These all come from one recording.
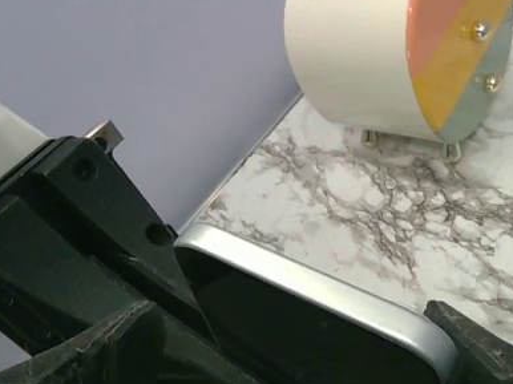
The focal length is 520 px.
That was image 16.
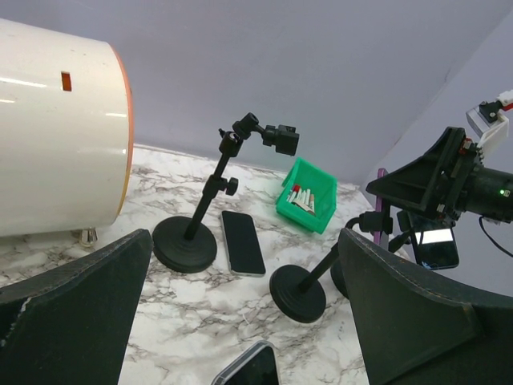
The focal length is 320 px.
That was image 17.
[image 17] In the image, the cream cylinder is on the left.
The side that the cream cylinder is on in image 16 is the right.
